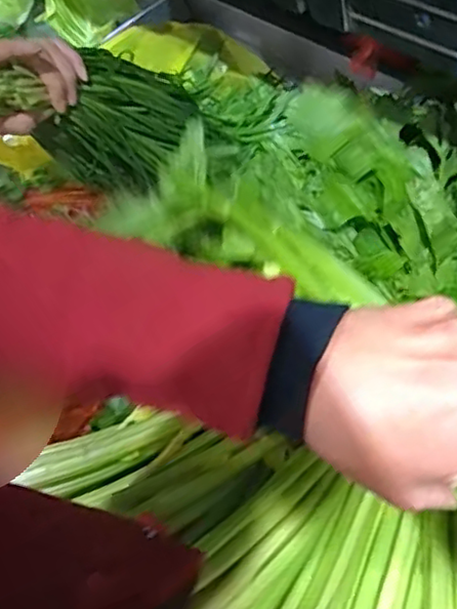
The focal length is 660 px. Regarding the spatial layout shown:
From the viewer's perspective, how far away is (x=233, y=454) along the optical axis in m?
0.603

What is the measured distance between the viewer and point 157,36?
0.984 metres

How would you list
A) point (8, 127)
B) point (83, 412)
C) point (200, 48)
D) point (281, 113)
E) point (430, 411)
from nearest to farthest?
point (430, 411)
point (8, 127)
point (83, 412)
point (281, 113)
point (200, 48)

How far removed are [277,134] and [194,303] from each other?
1.710ft

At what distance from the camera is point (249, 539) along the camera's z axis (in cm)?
55.4

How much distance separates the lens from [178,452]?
0.609 m

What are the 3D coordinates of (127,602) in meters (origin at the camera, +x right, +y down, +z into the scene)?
(-0.048, 0.139, 0.327)

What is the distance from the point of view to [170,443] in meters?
0.609

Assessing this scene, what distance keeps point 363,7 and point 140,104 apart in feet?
0.767

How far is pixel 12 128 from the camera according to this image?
0.562 metres

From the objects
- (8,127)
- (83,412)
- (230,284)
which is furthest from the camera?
(83,412)

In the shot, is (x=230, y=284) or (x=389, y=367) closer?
(x=389, y=367)

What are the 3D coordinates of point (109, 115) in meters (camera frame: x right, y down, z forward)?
(-0.112, -0.178, 0.605)

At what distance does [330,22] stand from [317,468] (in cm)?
38.6

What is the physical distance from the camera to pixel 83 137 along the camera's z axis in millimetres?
612

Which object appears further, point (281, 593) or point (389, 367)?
point (281, 593)

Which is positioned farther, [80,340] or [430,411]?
[80,340]

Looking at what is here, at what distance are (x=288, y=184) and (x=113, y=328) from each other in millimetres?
437

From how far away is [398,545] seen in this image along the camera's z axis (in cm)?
62.4

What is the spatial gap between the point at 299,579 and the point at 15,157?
2.016 ft

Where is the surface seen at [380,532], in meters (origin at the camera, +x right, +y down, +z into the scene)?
(0.139, 0.206, 0.623)

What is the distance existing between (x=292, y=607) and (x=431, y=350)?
37.8cm

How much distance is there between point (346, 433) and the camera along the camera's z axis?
0.868 ft
